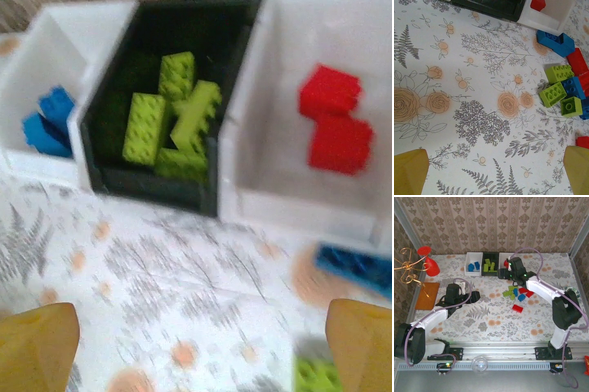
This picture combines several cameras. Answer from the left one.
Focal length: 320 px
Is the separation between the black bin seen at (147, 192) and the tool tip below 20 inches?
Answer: Yes.
